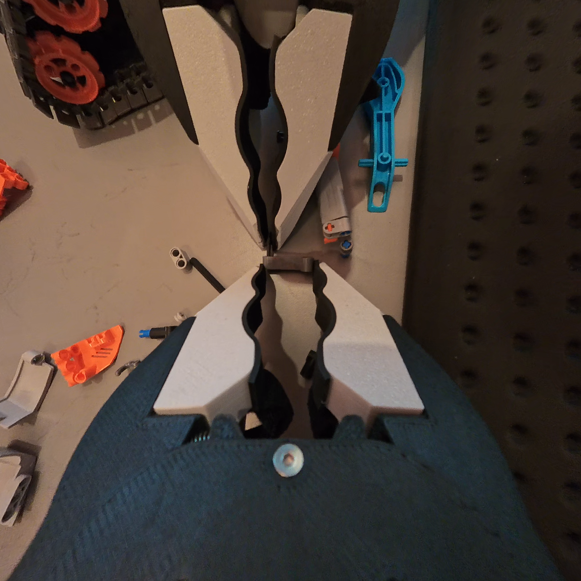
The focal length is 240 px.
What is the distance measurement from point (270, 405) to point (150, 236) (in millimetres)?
137

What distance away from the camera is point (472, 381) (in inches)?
4.74

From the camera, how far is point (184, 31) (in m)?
0.08

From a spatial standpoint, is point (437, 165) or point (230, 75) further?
point (437, 165)

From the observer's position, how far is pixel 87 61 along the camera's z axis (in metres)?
0.15

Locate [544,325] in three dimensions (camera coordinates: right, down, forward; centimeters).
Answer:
(12.5, 1.7, 11.9)

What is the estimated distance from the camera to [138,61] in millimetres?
173

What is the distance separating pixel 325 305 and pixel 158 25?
11.6 centimetres

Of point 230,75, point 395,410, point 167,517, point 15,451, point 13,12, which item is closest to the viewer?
point 167,517

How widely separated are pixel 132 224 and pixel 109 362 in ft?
0.31

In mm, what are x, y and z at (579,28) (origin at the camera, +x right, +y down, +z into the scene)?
(156, -141, 132)

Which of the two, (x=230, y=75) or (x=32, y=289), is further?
(x=32, y=289)

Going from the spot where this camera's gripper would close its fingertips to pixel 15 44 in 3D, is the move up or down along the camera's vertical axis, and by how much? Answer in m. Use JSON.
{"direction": "up", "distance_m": 0.111}

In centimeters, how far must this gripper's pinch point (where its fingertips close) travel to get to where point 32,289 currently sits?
18.4

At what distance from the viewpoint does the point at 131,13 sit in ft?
0.27

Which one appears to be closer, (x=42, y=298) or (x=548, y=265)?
(x=548, y=265)

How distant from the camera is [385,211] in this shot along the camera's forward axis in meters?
0.15

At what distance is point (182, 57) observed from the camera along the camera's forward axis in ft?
0.29

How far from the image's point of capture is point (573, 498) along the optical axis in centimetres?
11.1

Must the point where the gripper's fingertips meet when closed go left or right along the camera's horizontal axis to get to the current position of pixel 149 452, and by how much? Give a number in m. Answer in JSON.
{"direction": "left", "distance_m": 0.031}

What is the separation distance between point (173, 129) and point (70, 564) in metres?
0.21

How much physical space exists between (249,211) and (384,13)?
3.40 inches

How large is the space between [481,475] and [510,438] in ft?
0.32

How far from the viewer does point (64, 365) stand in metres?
0.15

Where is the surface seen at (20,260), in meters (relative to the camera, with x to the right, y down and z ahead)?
(-0.194, -0.021, 0.175)

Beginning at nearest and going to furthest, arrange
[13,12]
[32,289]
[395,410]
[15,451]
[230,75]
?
1. [395,410]
2. [230,75]
3. [13,12]
4. [15,451]
5. [32,289]

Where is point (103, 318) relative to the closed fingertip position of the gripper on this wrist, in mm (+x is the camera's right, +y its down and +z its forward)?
(-127, 34, 13)
